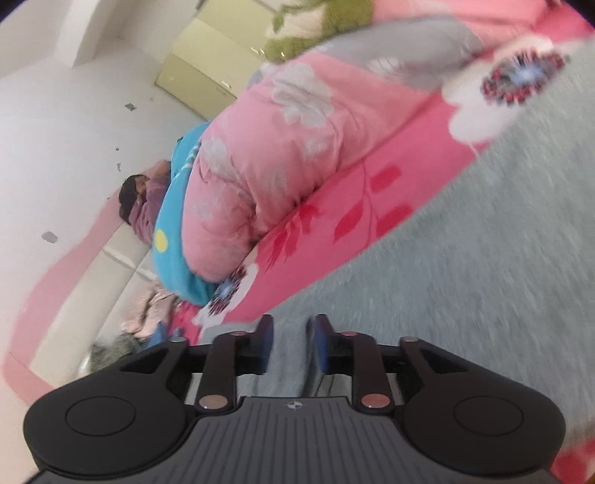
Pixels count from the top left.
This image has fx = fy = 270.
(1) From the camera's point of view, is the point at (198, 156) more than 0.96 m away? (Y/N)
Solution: N
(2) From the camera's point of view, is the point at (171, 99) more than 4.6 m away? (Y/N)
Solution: N
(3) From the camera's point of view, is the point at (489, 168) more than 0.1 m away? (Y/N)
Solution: Y
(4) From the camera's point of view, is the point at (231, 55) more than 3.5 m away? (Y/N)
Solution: N
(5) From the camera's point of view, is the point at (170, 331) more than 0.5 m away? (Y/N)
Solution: Y
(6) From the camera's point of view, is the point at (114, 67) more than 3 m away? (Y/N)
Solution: N
